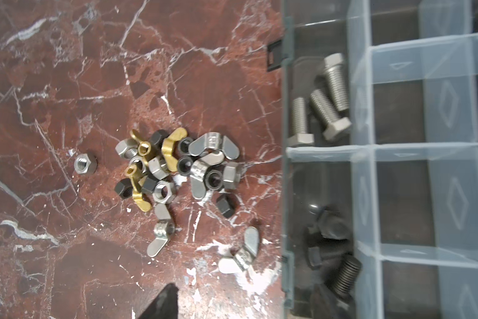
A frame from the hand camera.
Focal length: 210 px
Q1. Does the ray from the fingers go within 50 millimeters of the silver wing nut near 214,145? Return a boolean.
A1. true

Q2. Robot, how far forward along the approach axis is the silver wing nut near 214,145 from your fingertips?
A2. 155 millimeters ahead.

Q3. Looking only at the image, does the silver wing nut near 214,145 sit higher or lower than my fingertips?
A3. The silver wing nut near 214,145 is higher in the image.

